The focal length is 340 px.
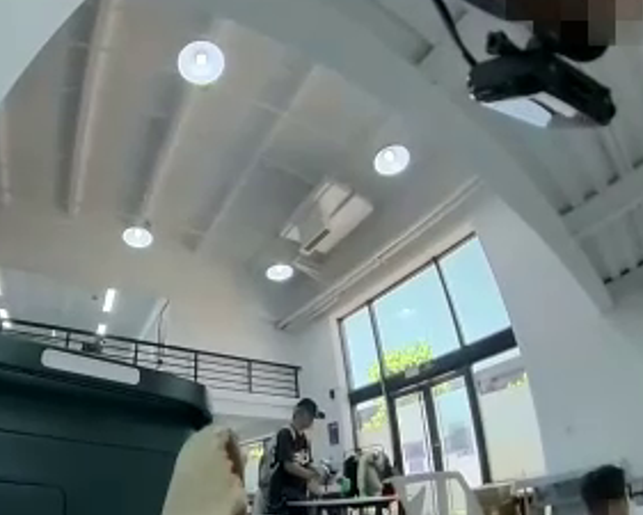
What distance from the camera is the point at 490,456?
456.6cm

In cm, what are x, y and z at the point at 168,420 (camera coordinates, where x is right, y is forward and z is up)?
(-22.7, 45.2, -24.5)

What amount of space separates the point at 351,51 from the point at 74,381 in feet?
5.12

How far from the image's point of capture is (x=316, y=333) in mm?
7392

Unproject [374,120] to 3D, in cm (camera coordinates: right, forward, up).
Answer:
(82.2, 545.5, 202.5)

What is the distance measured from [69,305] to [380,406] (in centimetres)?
577.3

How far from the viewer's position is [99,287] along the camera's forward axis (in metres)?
5.03

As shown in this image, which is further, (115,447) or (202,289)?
(202,289)

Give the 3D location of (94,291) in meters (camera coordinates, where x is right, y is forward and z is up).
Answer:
(-3.720, 4.982, -0.408)

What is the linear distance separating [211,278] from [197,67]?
3.94 m

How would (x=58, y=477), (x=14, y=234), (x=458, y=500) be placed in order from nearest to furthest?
(x=58, y=477) < (x=458, y=500) < (x=14, y=234)

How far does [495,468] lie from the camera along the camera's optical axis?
4.45 m

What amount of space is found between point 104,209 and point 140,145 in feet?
5.06

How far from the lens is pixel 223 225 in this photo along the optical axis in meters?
6.34

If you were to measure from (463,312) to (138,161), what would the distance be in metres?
5.64

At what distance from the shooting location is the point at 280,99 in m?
4.99

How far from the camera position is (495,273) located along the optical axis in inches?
207.06

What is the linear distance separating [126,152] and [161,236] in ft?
5.95

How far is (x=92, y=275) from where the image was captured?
5.00 m

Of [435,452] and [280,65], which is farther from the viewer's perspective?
[435,452]

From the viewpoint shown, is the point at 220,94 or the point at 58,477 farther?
the point at 220,94

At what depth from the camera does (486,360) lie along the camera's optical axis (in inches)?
204.87

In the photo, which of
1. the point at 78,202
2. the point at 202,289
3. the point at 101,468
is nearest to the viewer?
the point at 101,468
